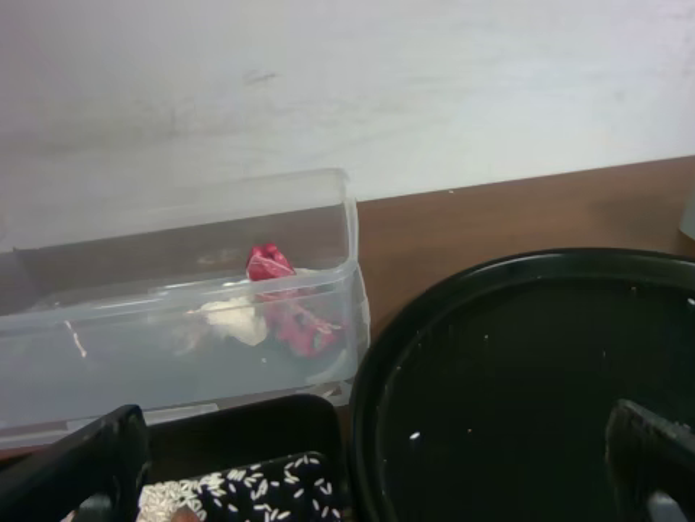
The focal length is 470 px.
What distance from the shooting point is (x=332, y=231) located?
0.439 meters

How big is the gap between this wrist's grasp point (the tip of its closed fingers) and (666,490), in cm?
5.2

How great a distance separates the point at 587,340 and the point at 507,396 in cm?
8.8

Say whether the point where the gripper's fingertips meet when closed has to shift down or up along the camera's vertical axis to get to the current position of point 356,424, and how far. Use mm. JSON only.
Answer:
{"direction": "down", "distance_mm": 65}

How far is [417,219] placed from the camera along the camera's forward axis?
56.2cm

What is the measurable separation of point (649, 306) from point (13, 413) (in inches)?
18.78

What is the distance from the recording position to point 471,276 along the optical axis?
406 millimetres

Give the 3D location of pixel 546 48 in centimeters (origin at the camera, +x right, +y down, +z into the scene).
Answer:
(24.1, -25.7, 55.2)

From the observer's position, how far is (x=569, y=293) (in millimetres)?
395

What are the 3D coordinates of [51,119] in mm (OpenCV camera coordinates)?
(-340, -162, 561)

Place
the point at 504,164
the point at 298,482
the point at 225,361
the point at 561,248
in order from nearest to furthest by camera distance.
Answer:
1. the point at 298,482
2. the point at 225,361
3. the point at 561,248
4. the point at 504,164

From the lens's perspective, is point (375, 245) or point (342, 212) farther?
point (375, 245)

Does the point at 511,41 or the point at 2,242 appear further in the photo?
the point at 511,41

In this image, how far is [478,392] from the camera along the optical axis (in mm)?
316

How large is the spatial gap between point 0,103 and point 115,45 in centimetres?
14.9

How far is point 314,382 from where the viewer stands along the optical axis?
32.8cm

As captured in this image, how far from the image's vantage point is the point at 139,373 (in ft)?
1.022

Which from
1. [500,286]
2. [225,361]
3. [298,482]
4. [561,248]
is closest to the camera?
[298,482]

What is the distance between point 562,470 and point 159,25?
561 mm

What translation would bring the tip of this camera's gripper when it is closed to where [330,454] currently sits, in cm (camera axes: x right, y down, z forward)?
(-1.6, 8.4, 19.1)

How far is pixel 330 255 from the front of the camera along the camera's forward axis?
458mm

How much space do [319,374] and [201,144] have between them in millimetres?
373

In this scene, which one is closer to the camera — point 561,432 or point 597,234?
point 561,432

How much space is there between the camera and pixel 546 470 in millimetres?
258

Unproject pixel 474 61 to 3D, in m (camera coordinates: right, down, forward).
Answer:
(0.153, -0.240, 0.555)

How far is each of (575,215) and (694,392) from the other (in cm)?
27.2

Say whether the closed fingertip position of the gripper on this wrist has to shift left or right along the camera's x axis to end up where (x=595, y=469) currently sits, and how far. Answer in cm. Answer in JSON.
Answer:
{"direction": "right", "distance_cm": 13.4}
